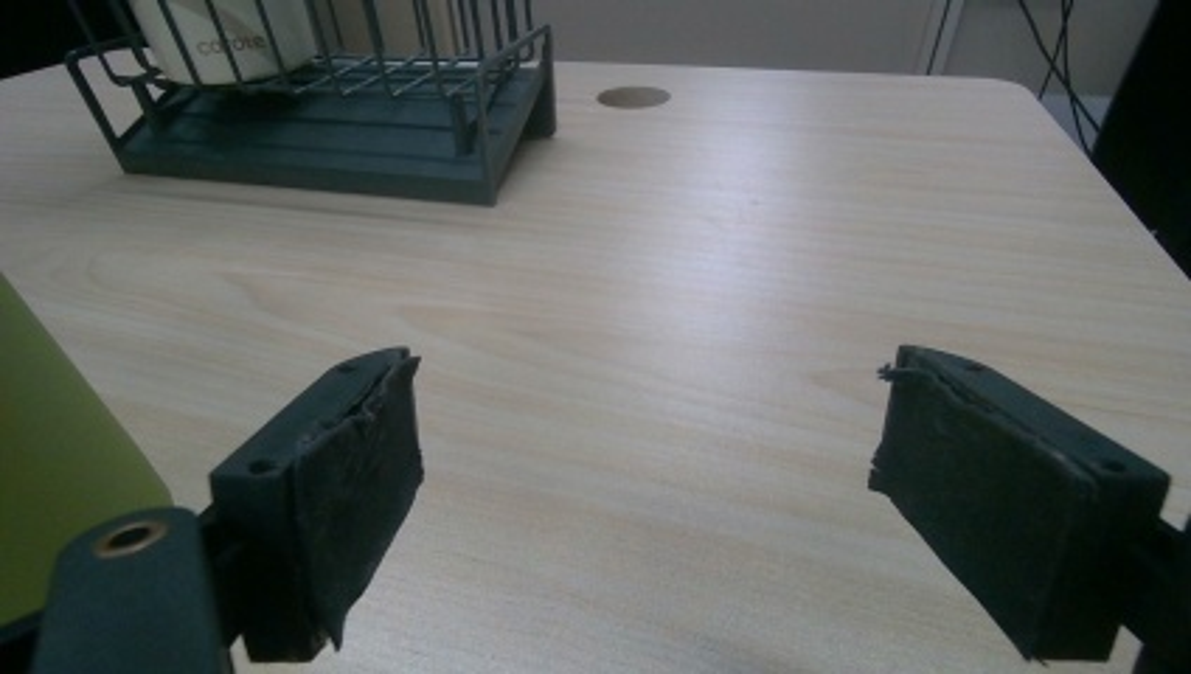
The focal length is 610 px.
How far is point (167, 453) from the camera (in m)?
0.171
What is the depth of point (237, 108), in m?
0.341
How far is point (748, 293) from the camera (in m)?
0.226
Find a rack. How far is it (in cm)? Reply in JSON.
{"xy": [374, 96], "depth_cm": 32.5}
